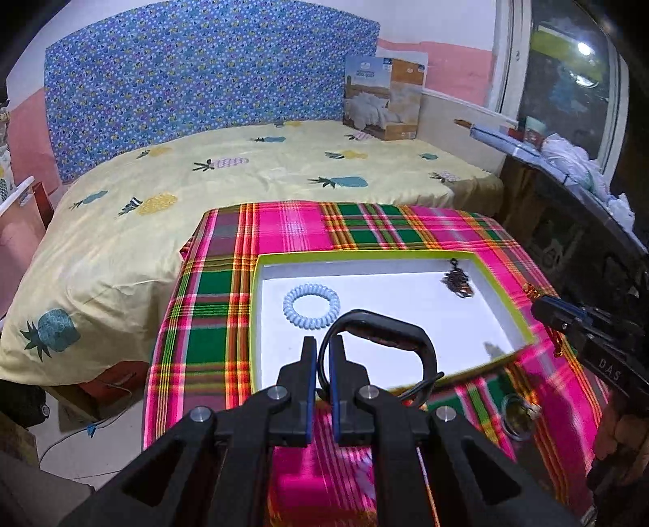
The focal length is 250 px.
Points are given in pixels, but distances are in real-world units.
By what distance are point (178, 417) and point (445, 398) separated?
222 millimetres

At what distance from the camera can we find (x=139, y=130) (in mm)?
801

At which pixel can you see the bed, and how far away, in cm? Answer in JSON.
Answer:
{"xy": [203, 178], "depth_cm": 63.9}

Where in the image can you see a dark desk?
(576,210)

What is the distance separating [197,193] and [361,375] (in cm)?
63.8

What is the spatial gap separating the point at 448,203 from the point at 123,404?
1.243m

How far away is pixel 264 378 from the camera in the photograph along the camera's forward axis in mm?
184

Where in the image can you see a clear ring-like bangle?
(516, 417)

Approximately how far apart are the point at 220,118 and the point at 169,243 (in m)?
1.005

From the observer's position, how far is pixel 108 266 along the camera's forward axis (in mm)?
340

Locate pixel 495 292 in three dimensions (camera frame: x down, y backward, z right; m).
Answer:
(0.017, -0.253, 0.216)

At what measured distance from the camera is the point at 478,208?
2.866 feet

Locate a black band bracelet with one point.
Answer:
[389, 328]

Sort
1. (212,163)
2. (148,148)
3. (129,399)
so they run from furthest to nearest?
1. (148,148)
2. (212,163)
3. (129,399)

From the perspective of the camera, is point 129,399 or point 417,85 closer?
point 129,399

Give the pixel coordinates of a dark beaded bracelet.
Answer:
(457,279)

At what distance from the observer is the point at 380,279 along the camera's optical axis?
28.1 centimetres

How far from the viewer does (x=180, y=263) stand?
384 mm

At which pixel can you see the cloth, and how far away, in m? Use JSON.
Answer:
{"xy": [203, 296], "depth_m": 0.238}

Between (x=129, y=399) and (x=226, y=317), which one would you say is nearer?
(x=226, y=317)

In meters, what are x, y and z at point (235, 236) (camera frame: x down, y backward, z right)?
(-0.057, -0.319, -0.114)

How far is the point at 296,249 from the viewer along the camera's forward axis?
0.310 metres

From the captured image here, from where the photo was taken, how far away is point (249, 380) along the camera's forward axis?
0.184 meters
